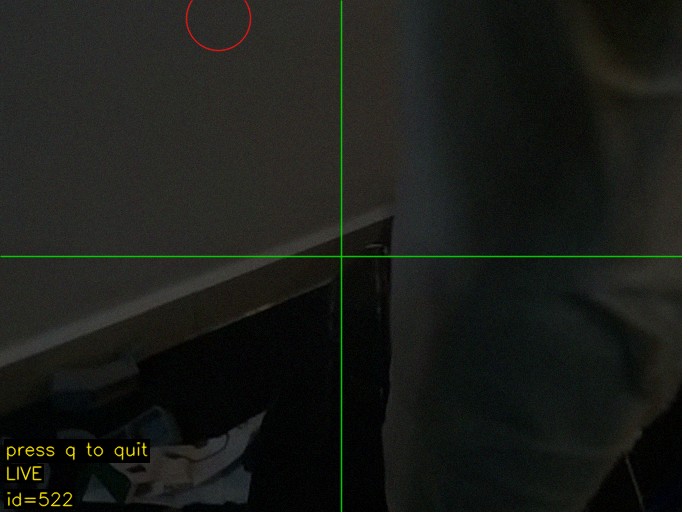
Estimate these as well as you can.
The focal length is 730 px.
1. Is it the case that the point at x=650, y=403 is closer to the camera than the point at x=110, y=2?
Yes
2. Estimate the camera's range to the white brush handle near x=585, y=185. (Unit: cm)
4.7 centimetres
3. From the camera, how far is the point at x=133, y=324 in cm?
73.5 centimetres
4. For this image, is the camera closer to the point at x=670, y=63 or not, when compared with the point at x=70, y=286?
Yes
